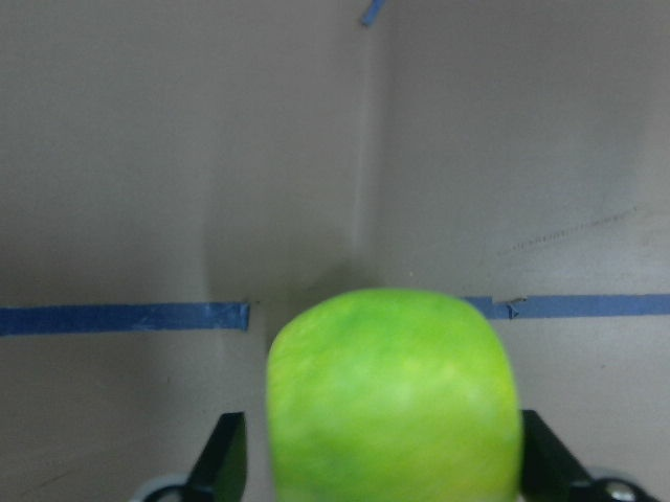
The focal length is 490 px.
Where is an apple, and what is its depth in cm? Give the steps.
Pixel: (394, 405)
Endpoints: (267, 395), (516, 395)
Size in pixels = 516 − 267 = 249 px
Physical size ≈ 8.0 cm
Distance = focal length × physical size / size in pixels = 490 × 8.0 / 249 = 15.7 cm
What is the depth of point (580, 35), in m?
0.193
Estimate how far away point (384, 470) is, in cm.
14.2
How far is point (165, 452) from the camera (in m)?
0.196
